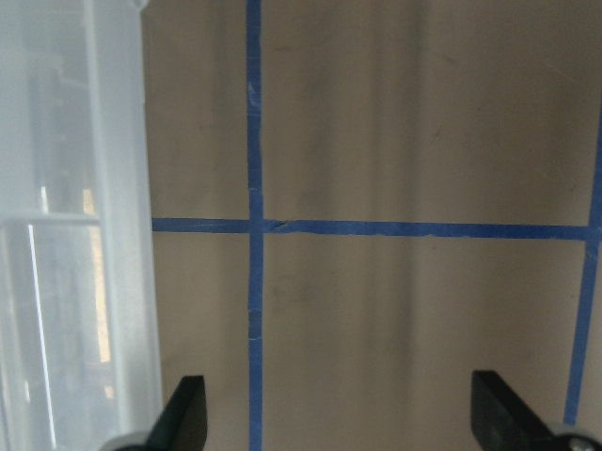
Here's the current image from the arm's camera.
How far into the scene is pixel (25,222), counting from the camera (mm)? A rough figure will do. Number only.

296

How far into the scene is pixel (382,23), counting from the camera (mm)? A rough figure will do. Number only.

288

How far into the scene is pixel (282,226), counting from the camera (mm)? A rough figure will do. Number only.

312

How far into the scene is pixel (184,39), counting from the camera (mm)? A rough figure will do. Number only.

292

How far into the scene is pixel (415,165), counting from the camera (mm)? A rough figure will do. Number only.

303

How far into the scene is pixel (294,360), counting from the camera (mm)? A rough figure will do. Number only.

329

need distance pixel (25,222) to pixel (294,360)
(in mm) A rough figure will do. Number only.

212

